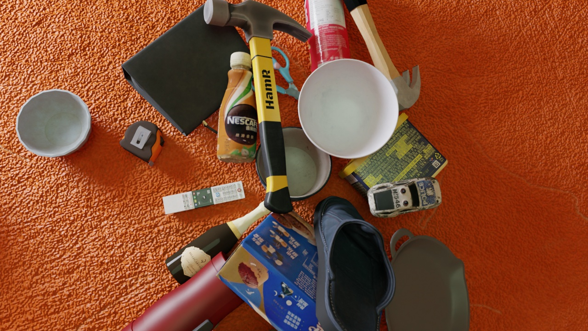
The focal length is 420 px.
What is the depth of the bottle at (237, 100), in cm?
64.4
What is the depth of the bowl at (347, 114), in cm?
62.9
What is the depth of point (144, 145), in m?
0.637
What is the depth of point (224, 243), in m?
0.613
